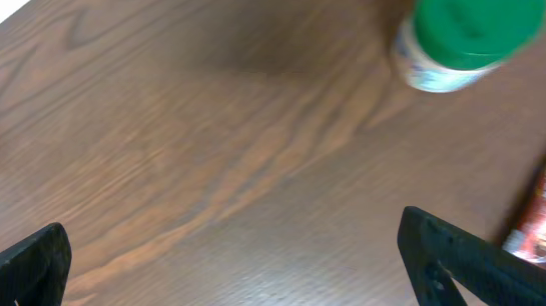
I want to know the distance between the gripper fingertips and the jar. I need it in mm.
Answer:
211
